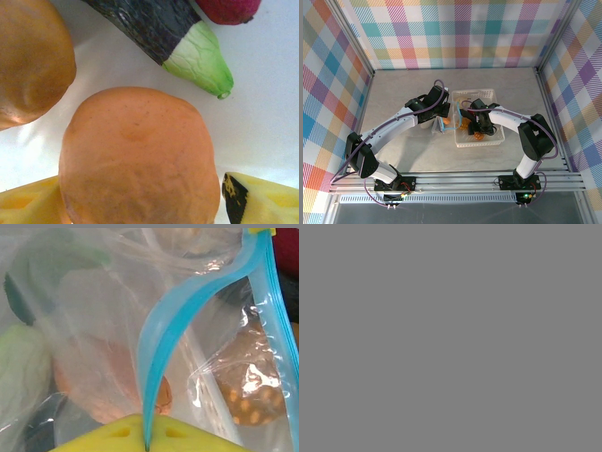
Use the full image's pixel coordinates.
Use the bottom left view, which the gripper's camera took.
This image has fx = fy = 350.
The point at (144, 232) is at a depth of 8.9 inches.
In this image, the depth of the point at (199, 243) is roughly 9.2 inches.
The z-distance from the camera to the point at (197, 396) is 9.0 inches.
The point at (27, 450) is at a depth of 10.3 inches.
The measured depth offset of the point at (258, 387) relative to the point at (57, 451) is 6.5 inches.
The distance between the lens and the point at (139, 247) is 9.5 inches.
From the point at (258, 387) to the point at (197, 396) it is 1.7 inches.
